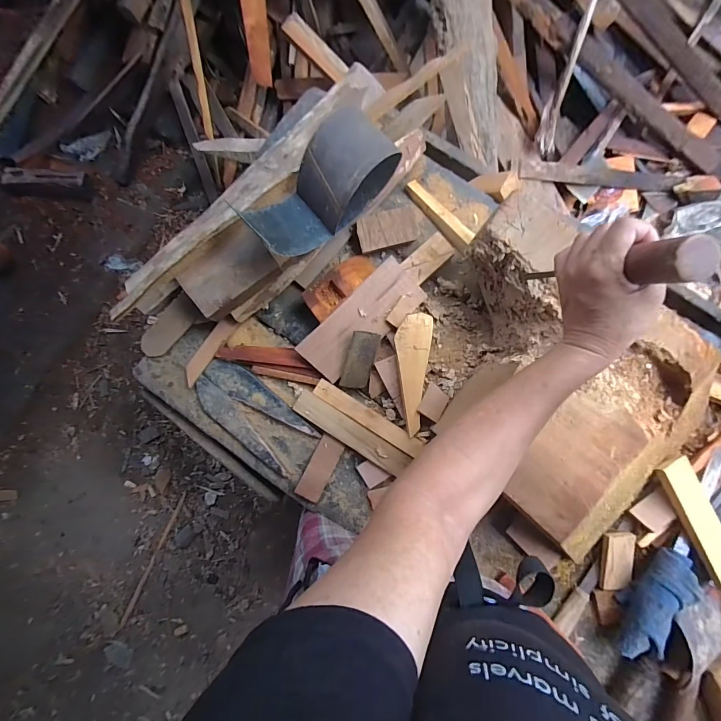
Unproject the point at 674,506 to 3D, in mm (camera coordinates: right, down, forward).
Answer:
(479, 222, 564)

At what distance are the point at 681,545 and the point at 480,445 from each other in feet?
1.68

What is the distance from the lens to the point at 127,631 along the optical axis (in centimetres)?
123.5

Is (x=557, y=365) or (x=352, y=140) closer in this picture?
(x=557, y=365)

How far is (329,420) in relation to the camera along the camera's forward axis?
61.7cm

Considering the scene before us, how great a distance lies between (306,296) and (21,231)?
3.781ft

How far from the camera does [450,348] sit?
634mm

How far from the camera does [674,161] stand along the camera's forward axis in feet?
3.83

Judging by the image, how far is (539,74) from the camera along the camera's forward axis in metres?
1.12

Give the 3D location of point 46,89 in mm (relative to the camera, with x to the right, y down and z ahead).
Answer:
(-973, -838, 1147)

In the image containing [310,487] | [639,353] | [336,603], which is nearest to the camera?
[336,603]

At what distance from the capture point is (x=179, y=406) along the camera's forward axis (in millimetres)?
630

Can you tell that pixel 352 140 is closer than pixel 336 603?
No

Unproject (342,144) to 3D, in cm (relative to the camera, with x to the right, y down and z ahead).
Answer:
(-2.3, -28.9, 49.5)

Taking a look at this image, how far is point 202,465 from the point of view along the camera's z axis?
1.24m

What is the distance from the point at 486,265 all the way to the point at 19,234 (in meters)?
1.42

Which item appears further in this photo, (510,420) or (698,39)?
(698,39)

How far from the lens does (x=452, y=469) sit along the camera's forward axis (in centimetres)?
29.9

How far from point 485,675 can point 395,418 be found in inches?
17.53

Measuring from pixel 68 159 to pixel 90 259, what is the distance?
31.9 centimetres

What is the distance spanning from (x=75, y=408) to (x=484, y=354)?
49.51 inches

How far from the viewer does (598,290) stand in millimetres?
312

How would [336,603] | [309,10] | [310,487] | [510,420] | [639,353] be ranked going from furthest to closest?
[309,10] > [310,487] > [639,353] > [510,420] > [336,603]
